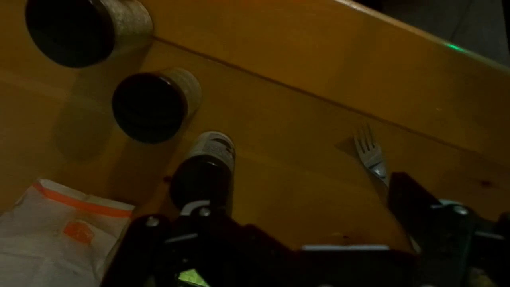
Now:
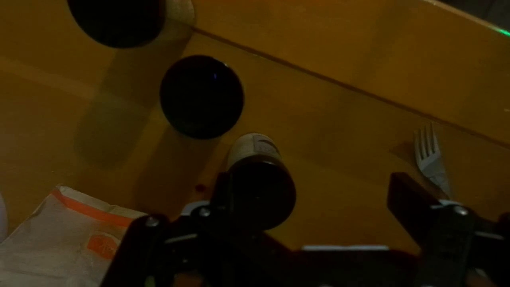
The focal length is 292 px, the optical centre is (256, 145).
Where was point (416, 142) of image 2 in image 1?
[358, 137]
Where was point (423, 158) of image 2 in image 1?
[364, 152]
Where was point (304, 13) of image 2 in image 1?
[254, 23]
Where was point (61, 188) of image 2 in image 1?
[41, 180]
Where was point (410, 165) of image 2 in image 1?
[354, 158]
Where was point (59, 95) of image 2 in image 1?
[35, 97]
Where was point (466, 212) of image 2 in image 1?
on the gripper
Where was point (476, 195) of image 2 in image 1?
hidden
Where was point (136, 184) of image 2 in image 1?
[109, 176]
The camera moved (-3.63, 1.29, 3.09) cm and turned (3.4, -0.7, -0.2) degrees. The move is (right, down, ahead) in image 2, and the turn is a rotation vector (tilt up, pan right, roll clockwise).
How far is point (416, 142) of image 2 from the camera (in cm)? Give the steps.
In image 1: (358, 137)
Lens distortion: small
With the camera's turn undone = (358, 137) rotated by (-3.4, 0.7, 0.2) degrees = (362, 155)
Disparity in x = 362 − 416 = -54 px
Pixels from centre = 362 − 256 = 106 px
Depth = (focal length × move right − pixels from centre × move ahead) / disparity = (292 × (-3.63) − 106 × 3.09) / (-54) = (-1059.96 − 327.54) / (-54) = -1387.5 / (-54) = 25.7 cm
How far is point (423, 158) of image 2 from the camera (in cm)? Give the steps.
In image 1: (364, 152)
Lens distortion: small
With the camera's turn undone = (364, 152) rotated by (-3.4, 0.7, 0.2) degrees = (368, 170)
Disparity in x = 368 − 423 = -55 px
Pixels from centre = 368 − 256 = 112 px
Depth = (focal length × move right − pixels from centre × move ahead) / disparity = (292 × (-3.63) − 112 × 3.09) / (-55) = (-1059.96 − 346.08) / (-55) = -1406.04 / (-55) = 25.6 cm
